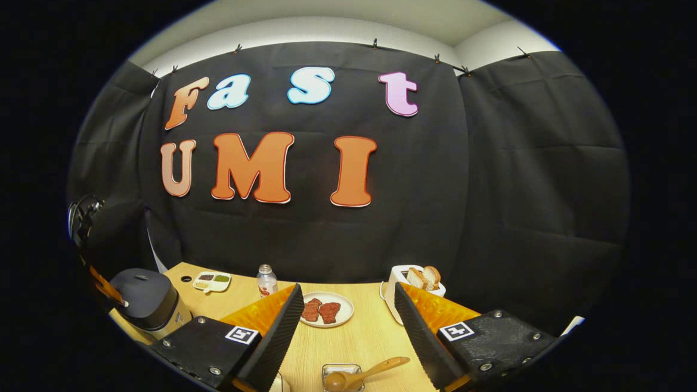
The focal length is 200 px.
hey which is further back, the spot at pixel (x=310, y=274) or the spot at pixel (x=292, y=322)
The spot at pixel (x=310, y=274) is further.
Checking: how far is the spot at pixel (x=310, y=278) from the spot at pixel (x=264, y=97)?
The distance is about 918 millimeters.
what depth is the spot at pixel (x=413, y=205) at
It's roughly 789 millimeters from the lens.
the spot at pixel (x=248, y=115) further from lens than the spot at pixel (x=310, y=278)
No
Along the viewing direction, how far away is the spot at pixel (x=316, y=85)?
Somewhere near 680 millimeters.
Tell me the distance from the camera to the spot at pixel (x=264, y=97).
Depth: 652 millimeters.
What's the length of the vector from the spot at pixel (x=316, y=85) to the spot at pixel (x=310, y=274)?
The distance is about 929 millimeters.
